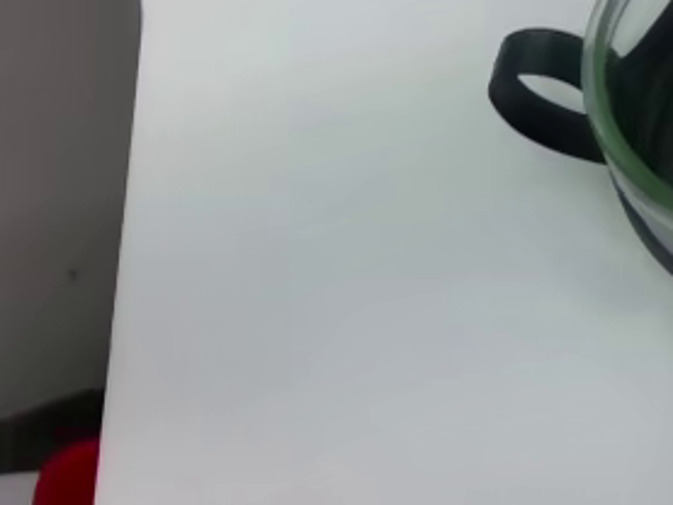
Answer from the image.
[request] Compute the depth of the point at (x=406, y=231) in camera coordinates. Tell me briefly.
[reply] Somewhere near 31.3 cm.
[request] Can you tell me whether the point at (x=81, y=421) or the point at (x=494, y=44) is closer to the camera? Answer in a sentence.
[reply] The closer one is the point at (x=494, y=44).
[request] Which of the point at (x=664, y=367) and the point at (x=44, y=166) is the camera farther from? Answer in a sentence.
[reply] The point at (x=44, y=166) is deeper.
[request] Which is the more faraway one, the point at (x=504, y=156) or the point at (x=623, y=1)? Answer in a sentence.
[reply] The point at (x=504, y=156) is further.
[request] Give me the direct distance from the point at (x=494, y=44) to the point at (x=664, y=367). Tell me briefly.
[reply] ~8.7 cm
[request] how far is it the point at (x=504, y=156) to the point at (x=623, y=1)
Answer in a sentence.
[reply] It's about 5.8 cm.
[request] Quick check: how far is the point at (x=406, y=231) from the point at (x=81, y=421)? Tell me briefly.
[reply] ~95.0 cm
